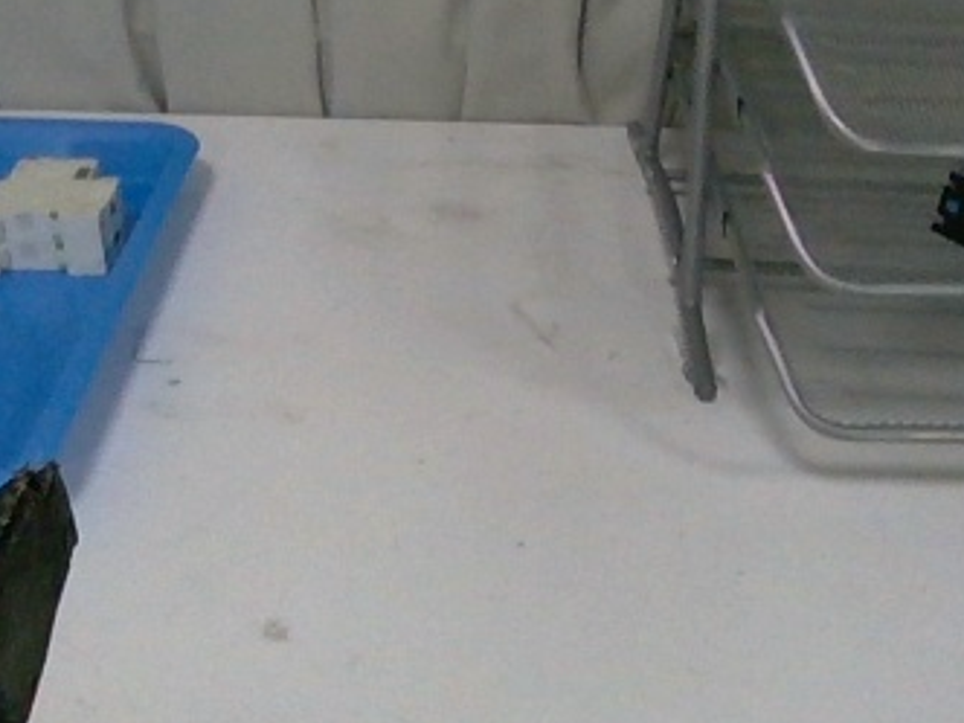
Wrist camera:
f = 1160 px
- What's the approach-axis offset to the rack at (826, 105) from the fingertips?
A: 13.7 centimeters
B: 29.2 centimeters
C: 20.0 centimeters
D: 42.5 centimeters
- B
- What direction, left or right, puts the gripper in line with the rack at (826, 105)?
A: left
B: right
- B
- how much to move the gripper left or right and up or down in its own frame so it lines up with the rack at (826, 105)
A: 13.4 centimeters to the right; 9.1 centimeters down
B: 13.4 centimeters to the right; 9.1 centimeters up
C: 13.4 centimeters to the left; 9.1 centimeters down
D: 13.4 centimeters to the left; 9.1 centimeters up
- A
